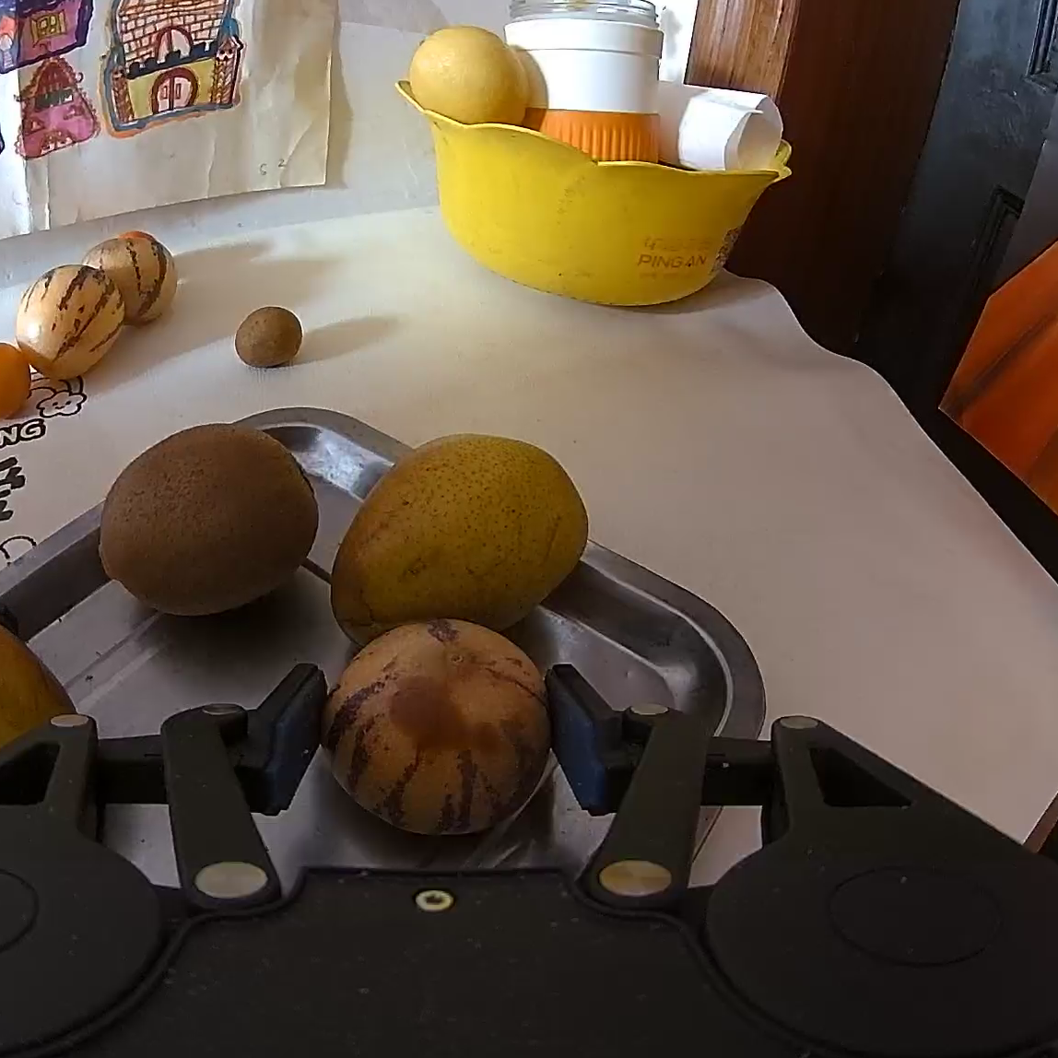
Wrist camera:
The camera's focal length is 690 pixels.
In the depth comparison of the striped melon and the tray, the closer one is the striped melon.
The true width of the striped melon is 44 millimetres.
